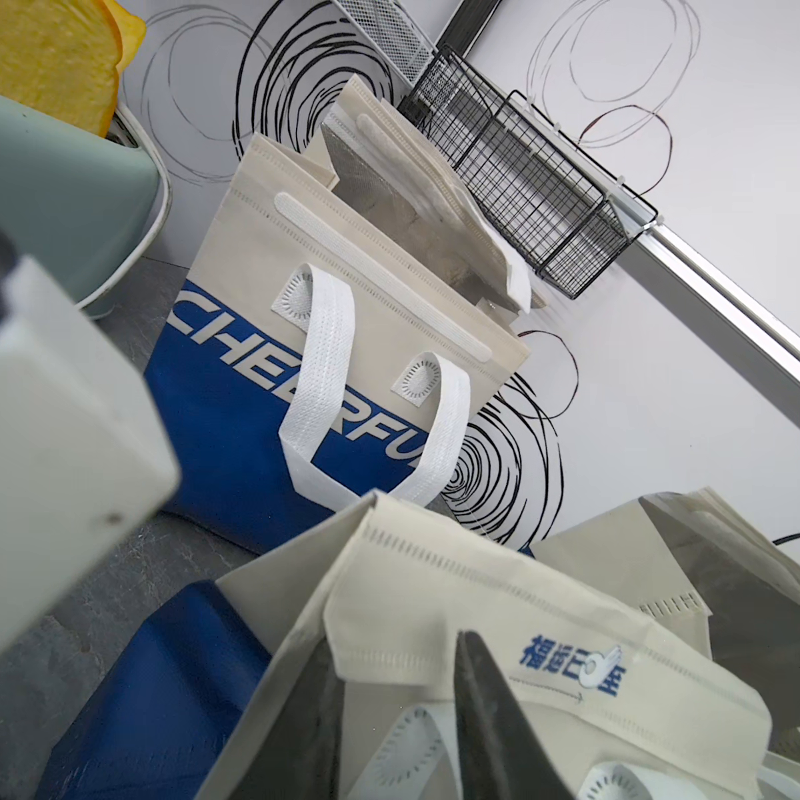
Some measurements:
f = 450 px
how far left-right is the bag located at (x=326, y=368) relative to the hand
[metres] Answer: From here, 0.038 metres left.
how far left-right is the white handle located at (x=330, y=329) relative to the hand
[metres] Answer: From here, 0.036 metres left.
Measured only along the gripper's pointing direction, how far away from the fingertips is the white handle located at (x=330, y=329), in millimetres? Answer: Around 149 millimetres to go.
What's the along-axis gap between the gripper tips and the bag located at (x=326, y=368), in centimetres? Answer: 14.0 centimetres in the pointing direction.
